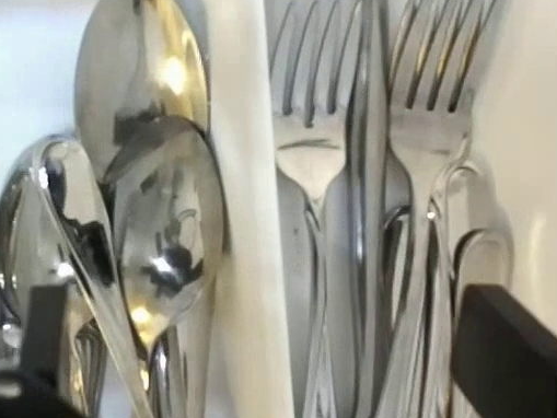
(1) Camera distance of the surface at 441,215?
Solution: ~10.7in.
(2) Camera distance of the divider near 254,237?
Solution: ~9.0in.
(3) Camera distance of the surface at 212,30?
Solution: ~9.0in.
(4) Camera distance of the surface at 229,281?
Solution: ~9.6in.
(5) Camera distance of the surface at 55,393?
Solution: ~4.5in.
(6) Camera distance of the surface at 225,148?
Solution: ~9.2in.
